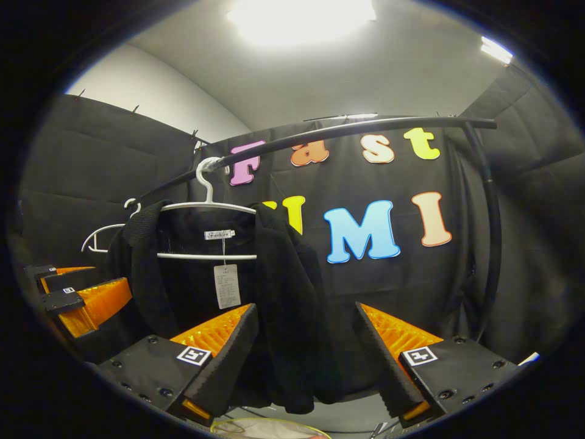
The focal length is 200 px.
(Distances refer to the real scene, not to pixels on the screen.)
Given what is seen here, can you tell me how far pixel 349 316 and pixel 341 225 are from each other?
19.97 inches

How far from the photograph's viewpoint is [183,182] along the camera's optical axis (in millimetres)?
361

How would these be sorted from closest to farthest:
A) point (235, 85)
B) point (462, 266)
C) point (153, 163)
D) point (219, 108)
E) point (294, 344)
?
point (294, 344)
point (462, 266)
point (153, 163)
point (235, 85)
point (219, 108)

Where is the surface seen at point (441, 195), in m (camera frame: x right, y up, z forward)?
(0.742, 0.144, 0.769)

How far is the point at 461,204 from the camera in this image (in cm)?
70.1

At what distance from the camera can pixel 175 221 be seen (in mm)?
302

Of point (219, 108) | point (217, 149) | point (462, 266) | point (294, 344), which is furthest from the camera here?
point (219, 108)

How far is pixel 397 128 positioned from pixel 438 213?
793 mm

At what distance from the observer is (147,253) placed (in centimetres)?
23.5

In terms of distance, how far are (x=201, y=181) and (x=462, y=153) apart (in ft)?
3.897

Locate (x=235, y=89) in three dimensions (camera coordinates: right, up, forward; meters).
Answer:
(-0.816, 2.003, 2.030)

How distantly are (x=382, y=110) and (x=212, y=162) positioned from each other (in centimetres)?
301.9

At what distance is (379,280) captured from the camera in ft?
2.627

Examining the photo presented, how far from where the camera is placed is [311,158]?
1.075 meters

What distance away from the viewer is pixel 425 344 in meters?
0.068

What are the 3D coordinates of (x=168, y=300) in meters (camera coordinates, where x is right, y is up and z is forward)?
(-0.204, -0.146, 0.245)

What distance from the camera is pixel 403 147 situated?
912 millimetres

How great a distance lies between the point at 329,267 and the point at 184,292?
723 millimetres

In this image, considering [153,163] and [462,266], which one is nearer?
[462,266]

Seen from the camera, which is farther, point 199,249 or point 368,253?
point 368,253

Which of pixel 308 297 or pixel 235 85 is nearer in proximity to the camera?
pixel 308 297

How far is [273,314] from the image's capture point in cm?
27.3

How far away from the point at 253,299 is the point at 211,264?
4.36 inches
